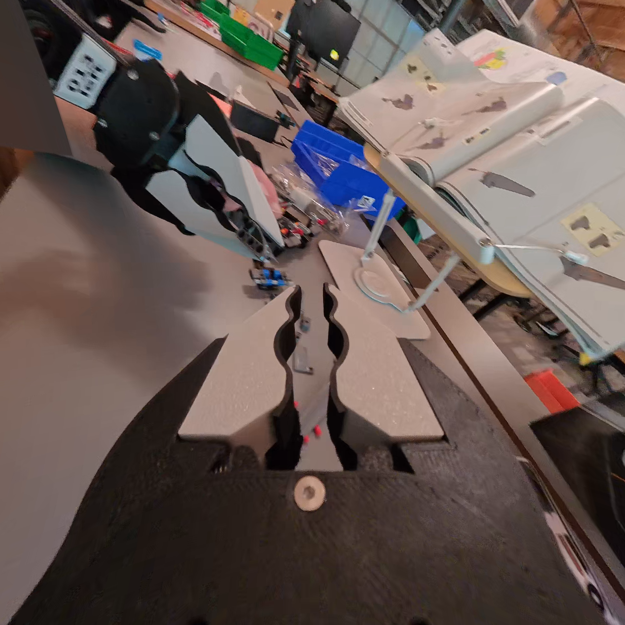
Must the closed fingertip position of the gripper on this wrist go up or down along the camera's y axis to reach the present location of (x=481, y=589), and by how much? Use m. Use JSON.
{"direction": "down", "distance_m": 0.056}

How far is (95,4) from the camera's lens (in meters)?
0.944

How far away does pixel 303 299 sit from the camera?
1.200 feet

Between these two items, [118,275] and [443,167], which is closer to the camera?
[118,275]

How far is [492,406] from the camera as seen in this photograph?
41.2 centimetres

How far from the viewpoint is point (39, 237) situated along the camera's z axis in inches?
9.77

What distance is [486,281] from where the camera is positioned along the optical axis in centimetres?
29.6

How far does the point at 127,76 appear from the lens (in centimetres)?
17.9

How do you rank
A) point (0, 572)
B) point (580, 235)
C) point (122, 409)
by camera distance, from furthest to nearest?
point (580, 235) → point (122, 409) → point (0, 572)

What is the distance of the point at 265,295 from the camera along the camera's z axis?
33.8cm

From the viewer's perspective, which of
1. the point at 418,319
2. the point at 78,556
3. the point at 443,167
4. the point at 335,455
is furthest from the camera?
the point at 418,319

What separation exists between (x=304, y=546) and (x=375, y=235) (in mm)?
487

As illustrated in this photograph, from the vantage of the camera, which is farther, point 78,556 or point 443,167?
point 443,167

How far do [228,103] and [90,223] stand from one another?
2.491 ft

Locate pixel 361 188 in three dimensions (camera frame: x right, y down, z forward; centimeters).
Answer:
(12.0, -30.0, 63.6)

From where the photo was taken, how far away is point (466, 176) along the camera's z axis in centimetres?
30.9

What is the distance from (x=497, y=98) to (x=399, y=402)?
47.9 centimetres

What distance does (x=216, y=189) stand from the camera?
0.225 metres

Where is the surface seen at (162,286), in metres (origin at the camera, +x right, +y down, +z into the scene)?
(-0.158, -0.027, 0.276)

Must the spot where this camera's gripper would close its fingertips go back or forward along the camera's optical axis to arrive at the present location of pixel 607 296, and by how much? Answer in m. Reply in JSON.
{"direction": "forward", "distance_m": 0.103}

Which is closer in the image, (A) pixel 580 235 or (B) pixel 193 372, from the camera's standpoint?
(B) pixel 193 372

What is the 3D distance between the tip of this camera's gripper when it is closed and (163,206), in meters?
0.133

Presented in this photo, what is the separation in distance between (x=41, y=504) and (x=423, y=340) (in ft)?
1.484

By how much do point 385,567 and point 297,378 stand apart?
0.241m

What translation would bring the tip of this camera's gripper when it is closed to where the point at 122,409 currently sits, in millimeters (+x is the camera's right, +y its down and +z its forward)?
(-140, 86, 40)

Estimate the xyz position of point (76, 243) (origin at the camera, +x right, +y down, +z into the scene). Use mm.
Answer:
(-235, -69, 261)

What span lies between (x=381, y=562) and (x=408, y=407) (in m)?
0.035
